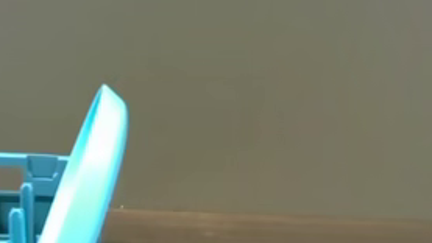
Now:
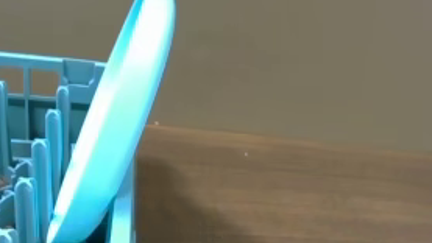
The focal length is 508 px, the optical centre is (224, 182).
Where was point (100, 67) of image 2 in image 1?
[63, 161]
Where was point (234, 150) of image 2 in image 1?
[198, 231]
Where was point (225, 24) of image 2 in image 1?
[183, 112]
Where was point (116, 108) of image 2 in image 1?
[73, 214]
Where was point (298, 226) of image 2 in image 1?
out of view
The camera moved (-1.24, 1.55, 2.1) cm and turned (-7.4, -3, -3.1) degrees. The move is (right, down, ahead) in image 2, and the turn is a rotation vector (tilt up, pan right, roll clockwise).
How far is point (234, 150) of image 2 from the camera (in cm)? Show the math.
Match in image 1: (198, 231)
Lens distortion: small
Without the rotation = (198, 231) rotated by (7.4, 3, 3.1) degrees = (224, 164)
Disparity in y = 164 - 150 = 14 px
Pixels from centre = 164 - 182 = -18 px
Depth = (focal length * move down - pixels from centre * move ahead) / disparity = (508 * 1.55 - (-18) * 2.1) / 14 = (787.4 - (-37.8)) / 14 = 825.2 / 14 = 58.9 cm
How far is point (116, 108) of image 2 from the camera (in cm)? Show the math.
Match in image 1: (73, 214)
Lens distortion: small
Without the rotation = (73, 214) rotated by (7.4, 3, 3.1) degrees = (102, 141)
Disparity in y = 141 - 108 = 33 px
Pixels from centre = 141 - 182 = -41 px
Depth = (focal length * move down - pixels from centre * move ahead) / disparity = (508 * 1.55 - (-41) * 2.1) / 33 = (787.4 - (-86.1)) / 33 = 873.5 / 33 = 26.5 cm
